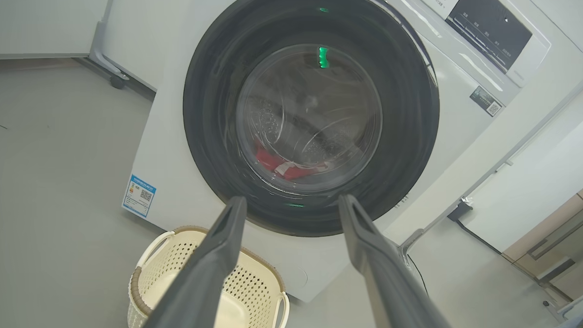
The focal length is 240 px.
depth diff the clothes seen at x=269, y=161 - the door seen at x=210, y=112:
8.0 cm
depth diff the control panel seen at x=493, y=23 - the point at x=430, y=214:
-72.3 cm
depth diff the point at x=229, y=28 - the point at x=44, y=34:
-35.4 cm
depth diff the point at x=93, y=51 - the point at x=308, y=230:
45.8 cm
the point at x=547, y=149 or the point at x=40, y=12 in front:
the point at x=40, y=12
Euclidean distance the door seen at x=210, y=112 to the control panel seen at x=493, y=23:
48.3 cm
